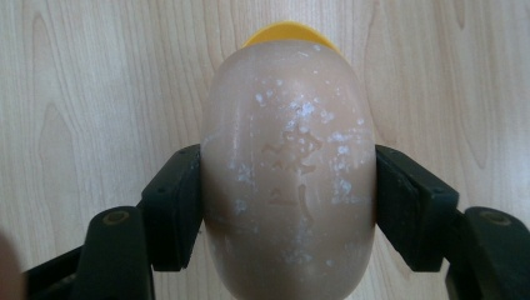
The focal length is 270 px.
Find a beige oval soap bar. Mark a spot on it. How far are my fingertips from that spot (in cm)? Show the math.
Where the fingertips would meet: at (286, 165), depth: about 11.2 cm
Beige oval soap bar: at (288, 160), depth: about 7.3 cm
Forward = object depth - fingertip depth = 7.3 - 11.2 = -3.9 cm
Right of the fingertips: about -0.2 cm
Down from the fingertips: about -0.4 cm
Straight-line distance = sqrt(forward^2 + right^2 + down^2) = sqrt((-3.9)^2 + (-0.2)^2 + (-0.4)^2) = 3.9 cm
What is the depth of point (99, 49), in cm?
18.2
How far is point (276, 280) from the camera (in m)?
0.075
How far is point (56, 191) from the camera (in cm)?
18.1
